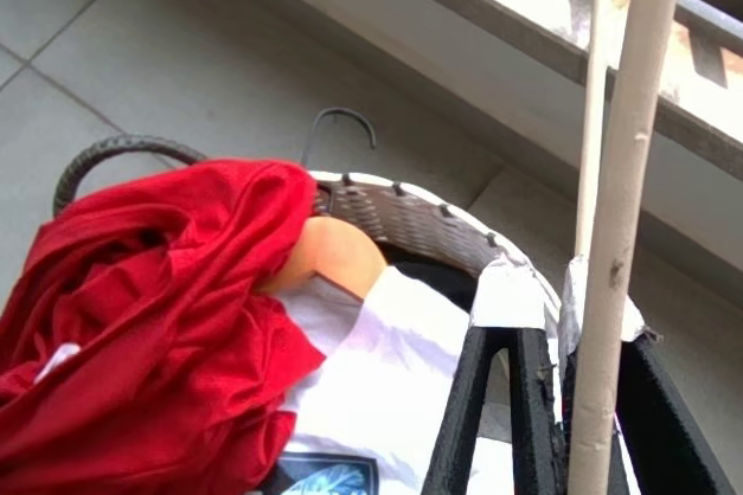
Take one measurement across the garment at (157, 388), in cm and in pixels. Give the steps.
Physical span ~ 18.0 cm
Endpoints: (20, 279), (265, 474)
Span in the image = sqrt((265 - 20)**2 + (474 - 279)**2) = 313 px
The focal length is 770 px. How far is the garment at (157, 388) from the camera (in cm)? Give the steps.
Distance = focal length * physical span / span in the image = 770 * 18.0 / 313 = 44.3 cm
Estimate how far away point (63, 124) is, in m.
0.97
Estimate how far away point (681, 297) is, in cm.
85.9
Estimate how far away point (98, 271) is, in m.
0.44
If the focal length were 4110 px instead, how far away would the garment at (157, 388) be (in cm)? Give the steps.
Distance = focal length * physical span / span in the image = 4110 * 18.0 / 313 = 236.4 cm
